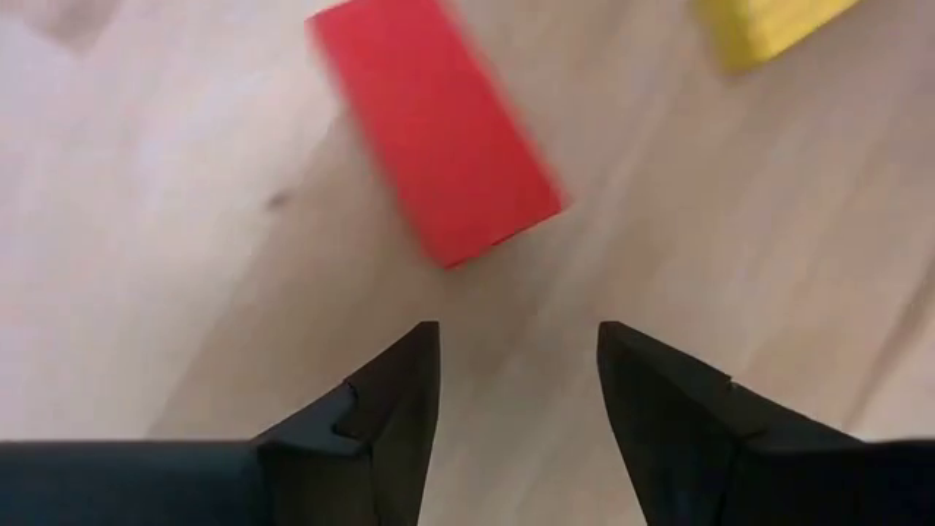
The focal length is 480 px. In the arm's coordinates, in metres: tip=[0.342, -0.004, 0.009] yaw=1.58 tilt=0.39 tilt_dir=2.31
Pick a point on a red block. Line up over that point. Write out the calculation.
Red block: pixel (436, 130)
Where the gripper would land: (495, 337)
Offset right in the image ≈ -0.019 m
Offset up in the image ≈ 0.048 m
Image right, in the arm's axes = (cos(yaw), sin(yaw)) = (cos(1.58), sin(1.58)) = (-0.009, 1.000)
Image up, in the arm's axes = (-sin(yaw), cos(yaw)) = (-1.000, -0.009)
Move = offset right × image right + offset up × image up = -0.019 × (-0.009, 1.000) + 0.048 × (-1.000, -0.009) = (-0.048, -0.019) m
New position = tip + move = (0.342, -0.004) + (-0.048, -0.019) = (0.294, -0.023) m
Length of the move = √((-0.048)² + (-0.019)²) = 0.052 m
Already lined up (within 0.02 m)? 0.052 ≥ 0.02, so no
